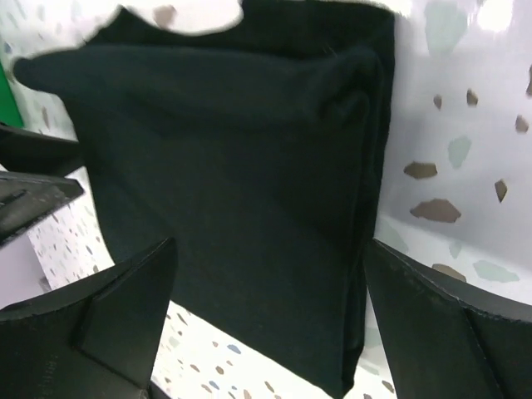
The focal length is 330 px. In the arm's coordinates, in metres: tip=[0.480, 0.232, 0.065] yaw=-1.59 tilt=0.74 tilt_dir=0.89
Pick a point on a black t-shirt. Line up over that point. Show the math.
Black t-shirt: pixel (235, 141)
Going straight down, the gripper lands at: (293, 226)
Gap right in the image ≈ -0.039 m
Gap up in the image ≈ 0.036 m
Image right, in the arm's axes = (cos(yaw), sin(yaw)) = (cos(-1.59), sin(-1.59)) = (-0.019, -1.000)
Image up, in the arm's axes = (-sin(yaw), cos(yaw)) = (1.000, -0.019)
Move = gap right · image right + gap up · image up = -0.039 · (-0.019, -1.000) + 0.036 · (1.000, -0.019) = (0.037, 0.038) m
Goal = tip + move = (0.480, 0.232) + (0.037, 0.038) = (0.517, 0.270) m
Distance to move = √(0.037² + 0.038²) = 0.053 m
Already lined up (within 0.02 m)? 0.053 ≥ 0.02, so no
